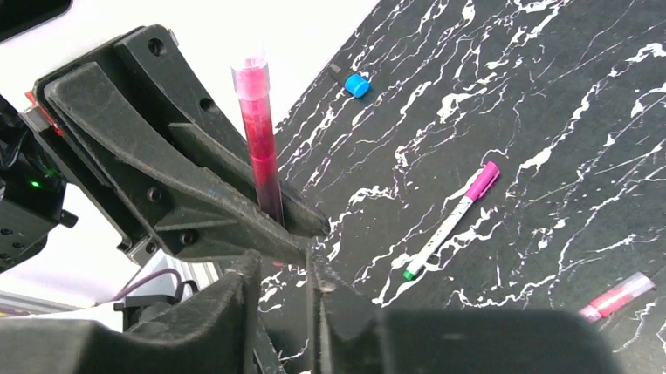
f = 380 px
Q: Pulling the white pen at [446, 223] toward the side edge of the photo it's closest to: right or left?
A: right
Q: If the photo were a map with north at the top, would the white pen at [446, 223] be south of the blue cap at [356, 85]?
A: yes
